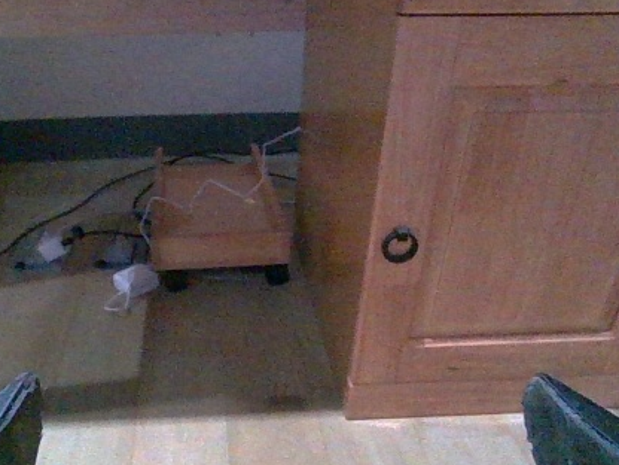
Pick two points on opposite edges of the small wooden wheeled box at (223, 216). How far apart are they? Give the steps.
True span ≈ 26.7 cm
Endpoints: (152, 220), (283, 214)
Span in pixels = √((283 − 152)² + (220 − 214)²) = 131 px
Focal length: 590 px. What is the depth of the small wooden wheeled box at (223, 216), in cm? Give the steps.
Distance from the camera = focal length × true span / span in pixels = 590 × 26.7 / 131 = 120.3 cm
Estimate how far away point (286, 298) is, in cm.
108.7
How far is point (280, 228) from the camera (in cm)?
111.8
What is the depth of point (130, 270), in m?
1.14
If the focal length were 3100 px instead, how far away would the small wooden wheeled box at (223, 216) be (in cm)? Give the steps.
Distance from the camera = focal length × true span / span in pixels = 3100 × 26.7 / 131 = 631.8 cm
